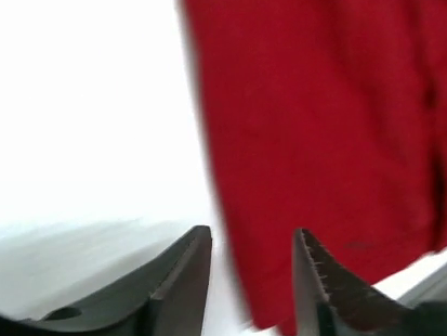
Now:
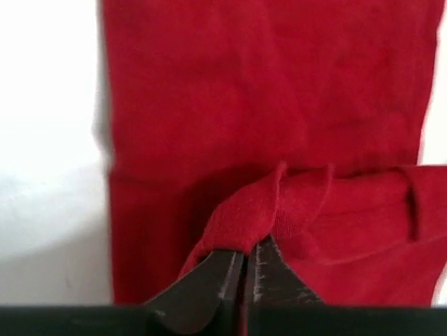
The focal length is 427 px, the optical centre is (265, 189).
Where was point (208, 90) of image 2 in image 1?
out of view
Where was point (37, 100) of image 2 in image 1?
out of view
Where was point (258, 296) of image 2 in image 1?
on the gripper
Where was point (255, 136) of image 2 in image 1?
out of view
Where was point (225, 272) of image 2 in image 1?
on the gripper
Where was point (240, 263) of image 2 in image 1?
on the gripper
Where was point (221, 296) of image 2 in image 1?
on the gripper
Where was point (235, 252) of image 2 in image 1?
on the gripper
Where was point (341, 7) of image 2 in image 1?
out of view
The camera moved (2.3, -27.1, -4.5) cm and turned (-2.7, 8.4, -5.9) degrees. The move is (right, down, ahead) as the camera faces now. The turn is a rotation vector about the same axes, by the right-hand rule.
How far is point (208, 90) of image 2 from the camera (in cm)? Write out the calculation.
In image 1: out of view, so can't triangulate
Estimated depth ≈ 18.4 cm
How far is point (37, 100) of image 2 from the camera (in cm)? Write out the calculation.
In image 1: out of view, so can't triangulate
Estimated depth ≈ 14.9 cm
